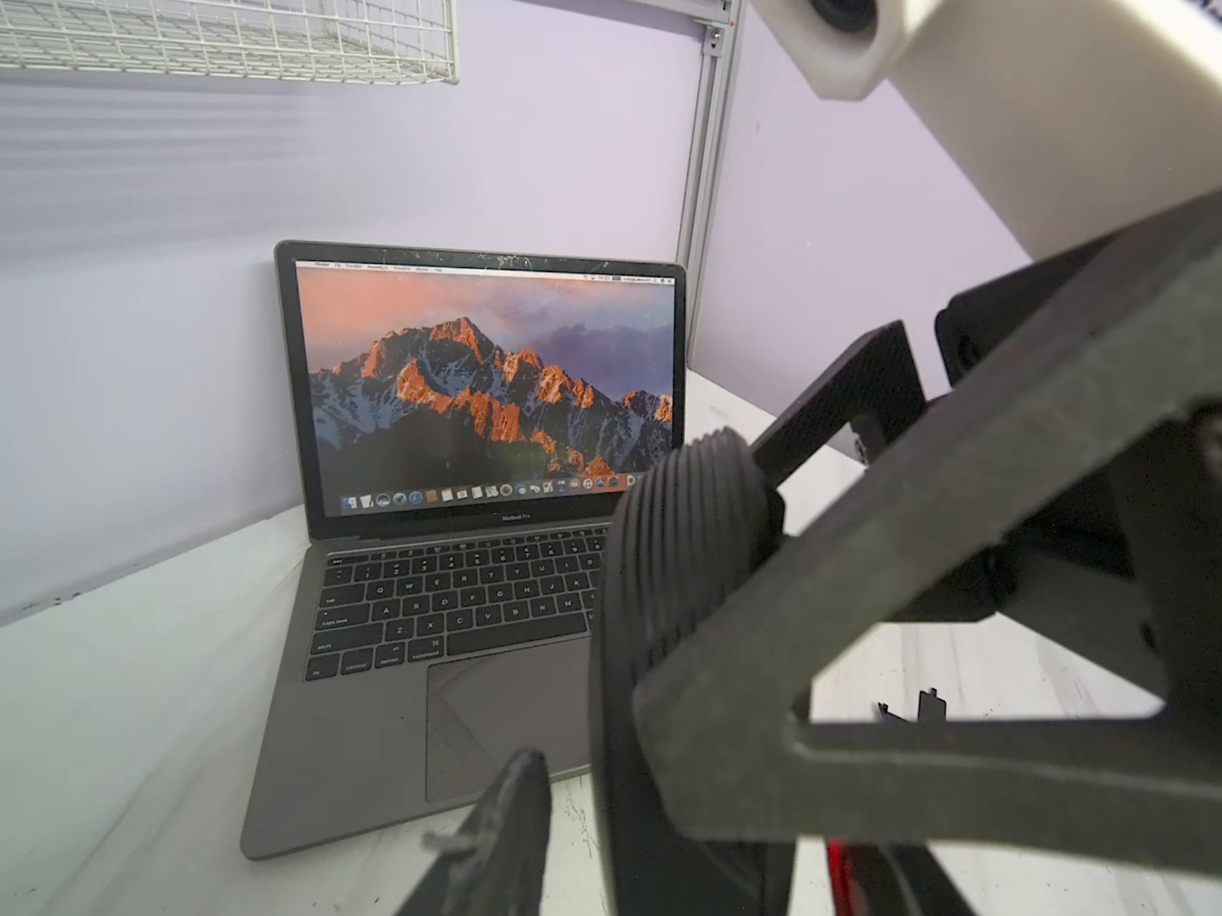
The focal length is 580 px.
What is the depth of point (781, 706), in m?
0.061
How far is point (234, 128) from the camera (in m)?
0.374
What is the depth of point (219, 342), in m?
0.416
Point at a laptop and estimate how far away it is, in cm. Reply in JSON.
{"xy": [489, 377], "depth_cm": 46.1}
